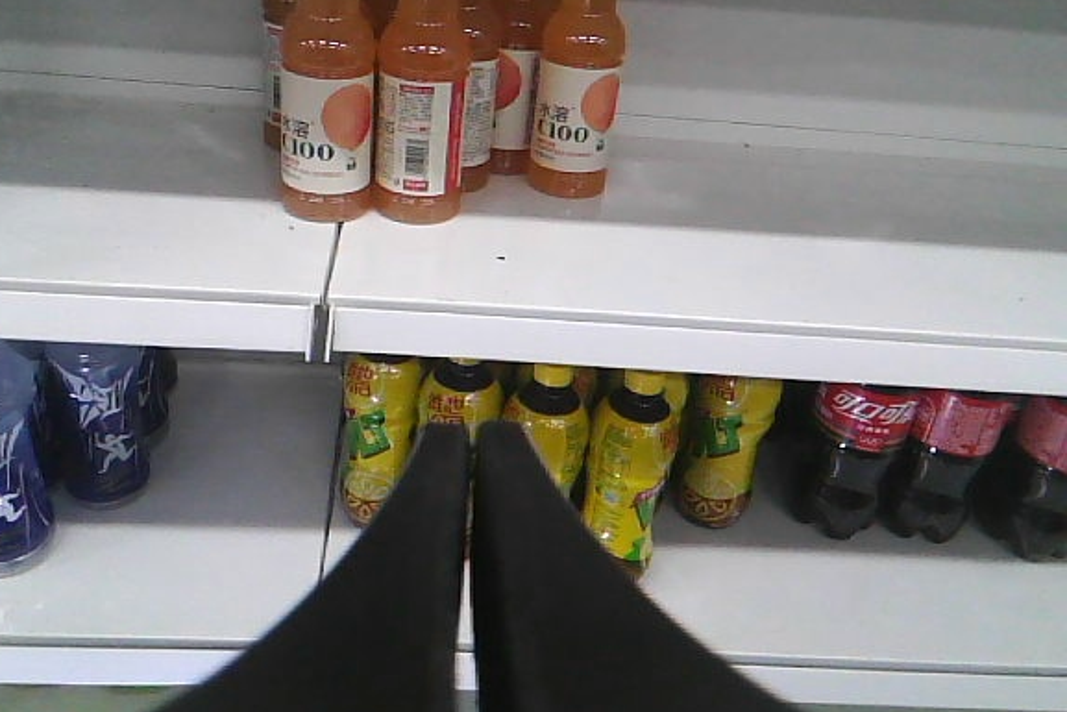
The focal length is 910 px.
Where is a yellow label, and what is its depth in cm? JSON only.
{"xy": [629, 457], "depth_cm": 68.8}
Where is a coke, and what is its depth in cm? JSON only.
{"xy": [858, 420], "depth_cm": 77.5}
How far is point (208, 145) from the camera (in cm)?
75.2
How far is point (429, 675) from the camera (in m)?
0.064
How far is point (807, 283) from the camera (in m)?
0.626
